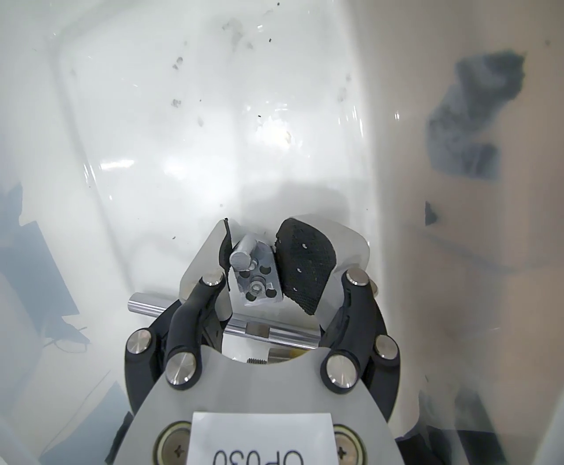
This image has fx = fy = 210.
sensor-to-small grey metal block at (260,279) distance - 11.3 cm
depth margin the polished steel rod at (150,307) over point (384,347) - 8.6 cm
point (157,45) z distance from camera - 11.7 cm
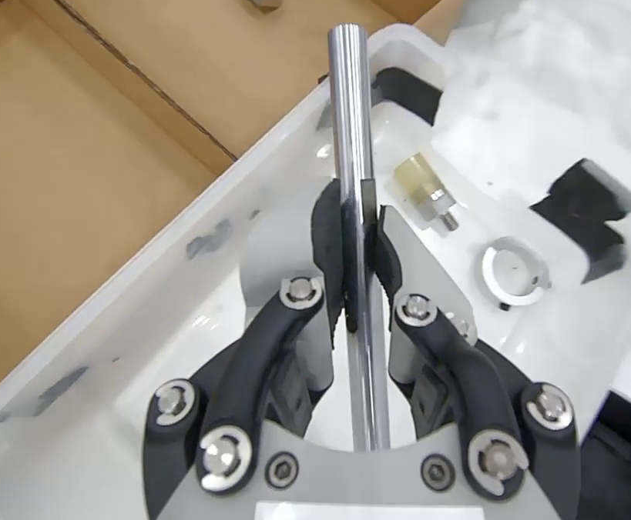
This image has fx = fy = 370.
sensor-to-white tray at (110,292) distance - 16.8 cm
the steel rod at (351,123) z distance from camera - 11.8 cm
